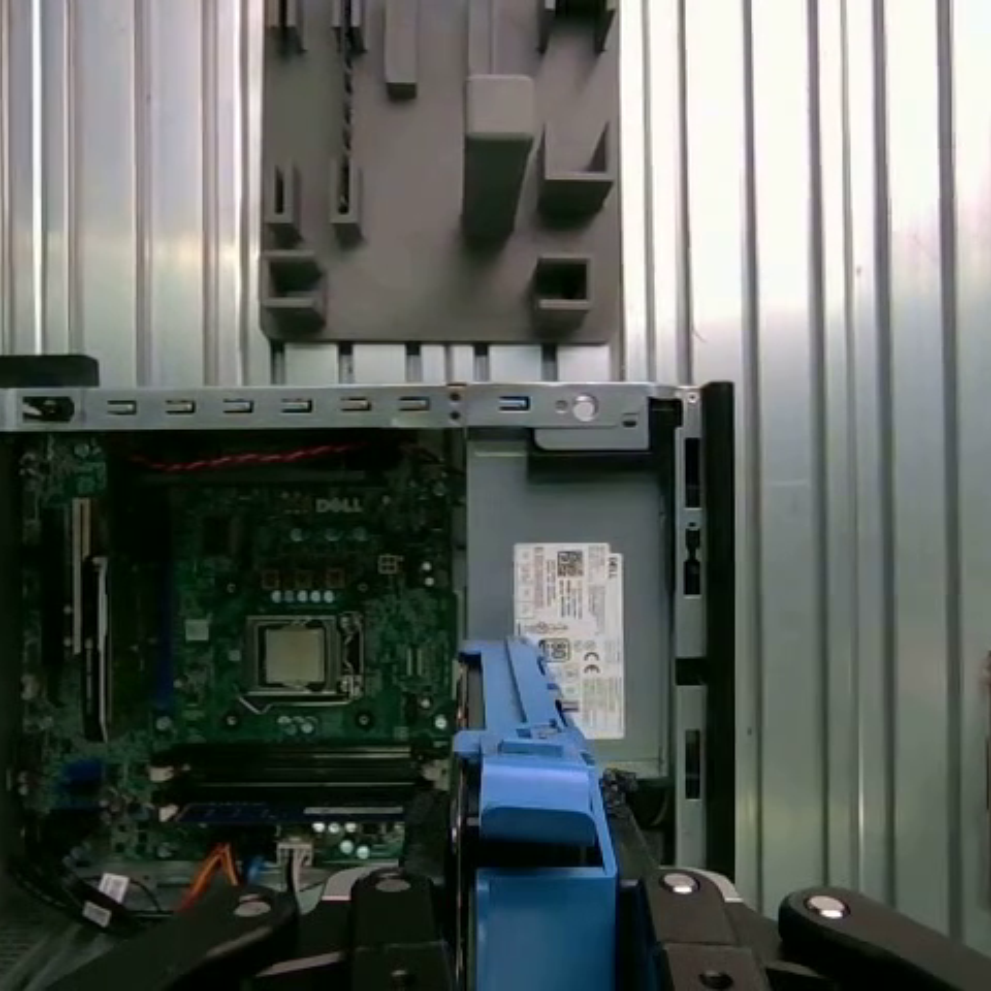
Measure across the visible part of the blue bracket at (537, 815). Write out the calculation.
Actual size ≈ 1.9 cm
Edge pixels: (479, 821), (603, 810)
Apparent size = sqrt((603 - 479)^2 + (821 - 810)^2) = 124 px
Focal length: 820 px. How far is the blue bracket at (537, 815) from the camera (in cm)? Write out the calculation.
Distance = focal length * actual size / apparent size = 820 * 1.9 / 124 = 12.6 cm
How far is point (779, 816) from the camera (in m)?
0.479
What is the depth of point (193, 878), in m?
0.450
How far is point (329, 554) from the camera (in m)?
0.458
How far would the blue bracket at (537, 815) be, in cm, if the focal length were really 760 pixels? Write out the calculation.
Distance = focal length * actual size / apparent size = 760 * 1.9 / 124 = 11.6 cm
